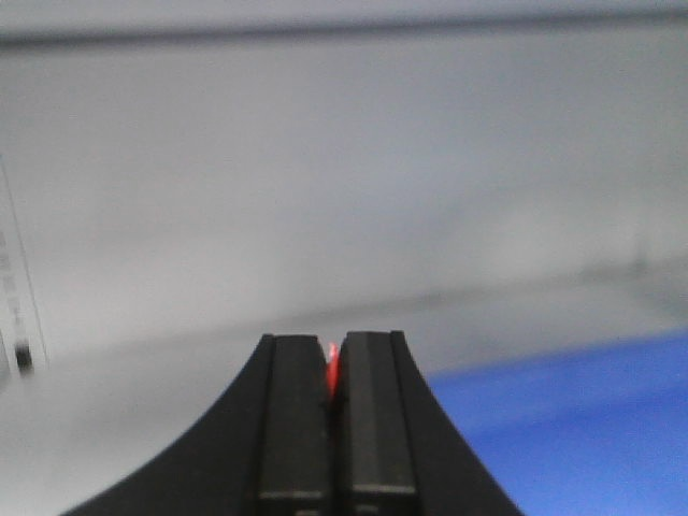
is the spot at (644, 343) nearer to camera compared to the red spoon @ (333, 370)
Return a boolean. False
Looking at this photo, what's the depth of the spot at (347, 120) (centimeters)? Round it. 51 cm.
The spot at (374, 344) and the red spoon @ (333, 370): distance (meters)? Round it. 0.01 m.
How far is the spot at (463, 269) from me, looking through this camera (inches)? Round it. 23 in.
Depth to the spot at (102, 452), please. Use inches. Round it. 15 in.
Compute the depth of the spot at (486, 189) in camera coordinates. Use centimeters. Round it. 56 cm.
